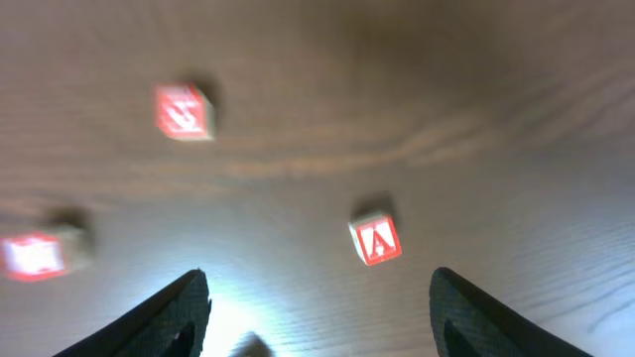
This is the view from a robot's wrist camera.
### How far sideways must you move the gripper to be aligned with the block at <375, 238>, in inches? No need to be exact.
right: 2

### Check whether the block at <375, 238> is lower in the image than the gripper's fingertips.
no

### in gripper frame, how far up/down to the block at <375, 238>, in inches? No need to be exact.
down: 3

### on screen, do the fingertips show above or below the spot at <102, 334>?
above

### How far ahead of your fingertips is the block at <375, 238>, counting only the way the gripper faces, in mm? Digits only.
134

